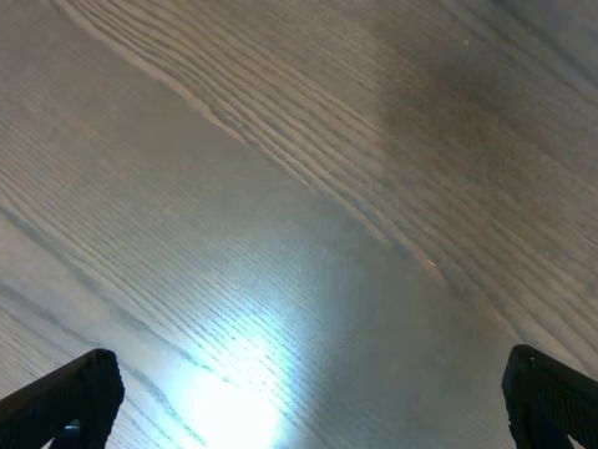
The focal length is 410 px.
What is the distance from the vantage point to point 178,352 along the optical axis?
1.236 feet

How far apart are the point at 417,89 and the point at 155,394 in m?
0.369

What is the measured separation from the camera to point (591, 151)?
1.113 ft

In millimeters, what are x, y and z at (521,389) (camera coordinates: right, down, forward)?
(47, 35, 84)

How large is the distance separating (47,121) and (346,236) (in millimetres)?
307

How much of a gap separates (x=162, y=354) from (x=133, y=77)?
26.1 centimetres

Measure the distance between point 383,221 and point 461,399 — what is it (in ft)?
0.560

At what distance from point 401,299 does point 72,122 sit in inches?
13.77

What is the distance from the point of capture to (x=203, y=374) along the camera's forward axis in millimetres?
374

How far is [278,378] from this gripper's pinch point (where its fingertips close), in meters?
0.293

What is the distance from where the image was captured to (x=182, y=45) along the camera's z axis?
37.6cm

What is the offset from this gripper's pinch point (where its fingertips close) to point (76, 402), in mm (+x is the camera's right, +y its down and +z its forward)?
(-45, 2, -13)

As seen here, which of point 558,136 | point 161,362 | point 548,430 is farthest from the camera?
point 161,362

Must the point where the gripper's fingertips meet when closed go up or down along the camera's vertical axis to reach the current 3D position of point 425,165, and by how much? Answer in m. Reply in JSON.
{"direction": "up", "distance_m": 0.086}

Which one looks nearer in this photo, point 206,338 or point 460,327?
point 460,327

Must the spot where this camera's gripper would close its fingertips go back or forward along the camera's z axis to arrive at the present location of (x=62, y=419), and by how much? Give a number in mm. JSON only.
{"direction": "back", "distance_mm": 17}

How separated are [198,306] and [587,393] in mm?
343

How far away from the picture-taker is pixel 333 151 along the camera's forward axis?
36.2cm

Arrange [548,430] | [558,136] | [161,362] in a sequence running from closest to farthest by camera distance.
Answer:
1. [548,430]
2. [558,136]
3. [161,362]

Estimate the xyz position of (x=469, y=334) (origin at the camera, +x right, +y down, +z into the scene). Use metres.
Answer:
(0.148, 0.096, 0.350)

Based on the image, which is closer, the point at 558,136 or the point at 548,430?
the point at 548,430

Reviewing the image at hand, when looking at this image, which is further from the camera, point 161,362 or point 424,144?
point 161,362

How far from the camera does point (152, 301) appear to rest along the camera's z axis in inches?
14.92

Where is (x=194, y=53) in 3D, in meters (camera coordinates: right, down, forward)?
(-0.096, -0.159, 0.375)

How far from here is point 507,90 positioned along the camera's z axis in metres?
0.346

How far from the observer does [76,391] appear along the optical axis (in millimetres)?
82

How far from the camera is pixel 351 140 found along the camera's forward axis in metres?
0.360
